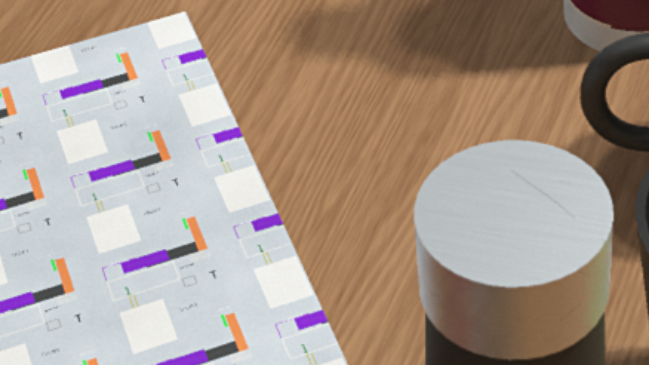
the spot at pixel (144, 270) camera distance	63.0cm
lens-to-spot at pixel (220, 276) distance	62.5cm
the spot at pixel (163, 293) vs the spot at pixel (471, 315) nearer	the spot at pixel (471, 315)
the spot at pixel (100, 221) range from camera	64.9cm
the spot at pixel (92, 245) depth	64.1cm
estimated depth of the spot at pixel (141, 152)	67.3cm
